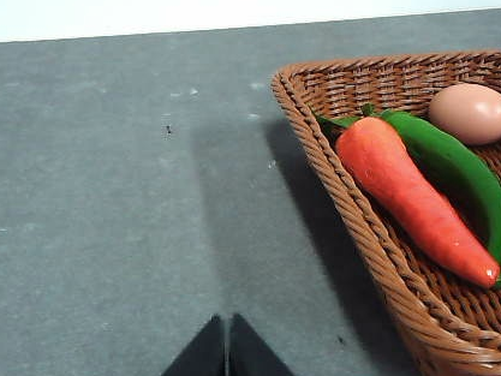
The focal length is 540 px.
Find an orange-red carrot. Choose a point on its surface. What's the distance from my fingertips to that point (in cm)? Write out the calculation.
Where the fingertips would meet: at (232, 330), depth ≈ 12.3 cm
Orange-red carrot: at (371, 153), depth ≈ 33.7 cm
Ahead = object depth - fingertip depth = 33.7 - 12.3 = 21.4 cm
Right of the fingertips ≈ 8.8 cm
Down from the fingertips ≈ -5.8 cm
Total distance = sqrt(ahead^2 + right^2 + down^2) = sqrt(21.4^2 + 8.8^2 + (-5.8)^2) = 23.9 cm
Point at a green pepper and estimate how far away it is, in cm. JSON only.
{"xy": [449, 165], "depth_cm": 34.3}
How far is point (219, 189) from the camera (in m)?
0.396
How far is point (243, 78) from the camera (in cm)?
57.6
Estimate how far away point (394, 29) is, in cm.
69.8
